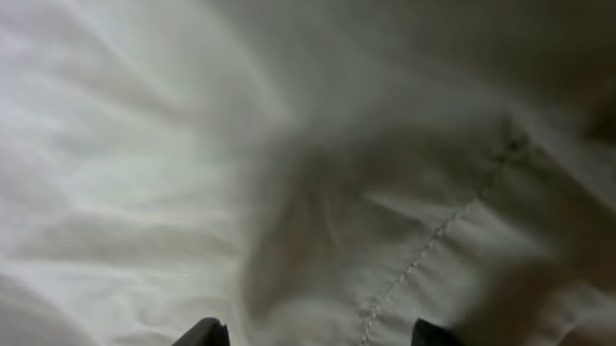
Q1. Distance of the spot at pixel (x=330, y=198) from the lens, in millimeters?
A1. approx. 101 millimeters

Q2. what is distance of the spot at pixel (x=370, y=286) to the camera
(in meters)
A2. approx. 0.106 meters

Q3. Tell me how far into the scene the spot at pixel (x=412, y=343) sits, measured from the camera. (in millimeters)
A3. approx. 97 millimeters

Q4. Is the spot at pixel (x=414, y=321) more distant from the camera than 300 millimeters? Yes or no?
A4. no

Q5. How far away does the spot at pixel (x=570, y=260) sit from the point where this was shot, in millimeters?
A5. approx. 87 millimeters

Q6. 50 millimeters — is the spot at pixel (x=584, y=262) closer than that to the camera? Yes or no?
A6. no

